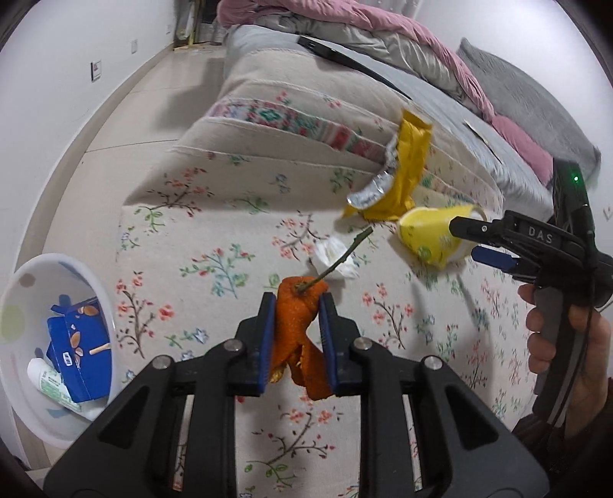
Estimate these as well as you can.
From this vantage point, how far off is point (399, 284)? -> Point (399, 284) sits about 0.207 meters away.
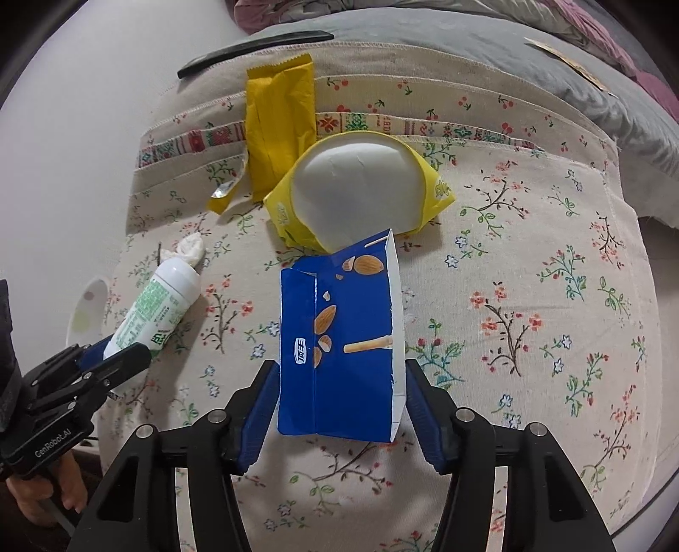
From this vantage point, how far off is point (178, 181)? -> Point (178, 181) sits about 0.211 meters away.
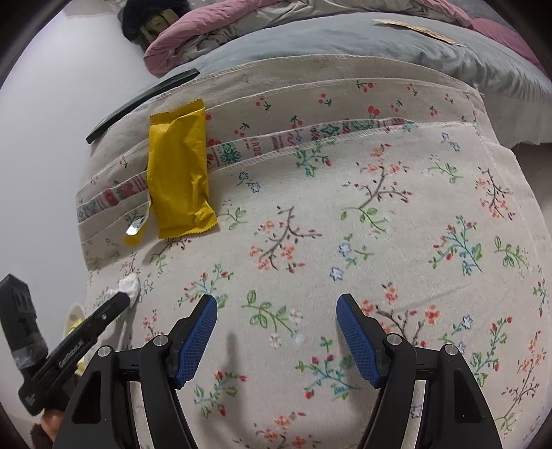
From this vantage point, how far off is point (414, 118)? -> Point (414, 118) sits about 0.151 meters away.
